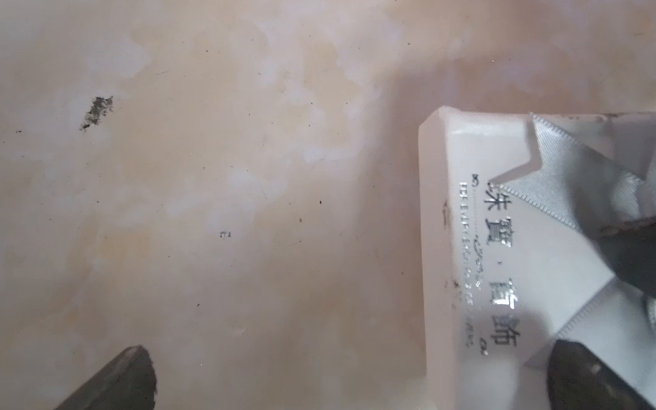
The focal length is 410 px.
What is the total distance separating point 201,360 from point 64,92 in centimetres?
9.5

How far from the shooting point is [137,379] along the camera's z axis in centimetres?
9.9

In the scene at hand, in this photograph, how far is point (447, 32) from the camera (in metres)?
0.144

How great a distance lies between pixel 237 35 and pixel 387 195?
75 mm

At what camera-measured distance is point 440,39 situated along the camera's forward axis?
14.3 centimetres

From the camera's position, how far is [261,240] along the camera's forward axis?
13.9 cm

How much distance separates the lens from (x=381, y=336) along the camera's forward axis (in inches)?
5.44

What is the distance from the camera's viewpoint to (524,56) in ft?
0.470

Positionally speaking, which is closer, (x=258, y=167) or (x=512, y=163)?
(x=512, y=163)

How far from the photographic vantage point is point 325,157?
0.462 feet

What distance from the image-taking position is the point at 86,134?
0.461 ft

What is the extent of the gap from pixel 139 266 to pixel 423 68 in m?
0.113

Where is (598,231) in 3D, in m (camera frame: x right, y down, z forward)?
(0.068, 0.006, 0.103)

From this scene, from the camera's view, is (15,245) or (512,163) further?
(15,245)

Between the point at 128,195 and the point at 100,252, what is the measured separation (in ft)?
0.060

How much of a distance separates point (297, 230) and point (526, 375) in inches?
2.91

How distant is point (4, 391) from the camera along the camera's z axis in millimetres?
137

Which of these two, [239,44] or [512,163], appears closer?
[512,163]

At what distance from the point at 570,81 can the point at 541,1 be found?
0.101 feet

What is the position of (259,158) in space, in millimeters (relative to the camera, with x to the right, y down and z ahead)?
(-23, -15, 141)

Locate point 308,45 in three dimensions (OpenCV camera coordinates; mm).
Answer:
(-7, -54, 143)
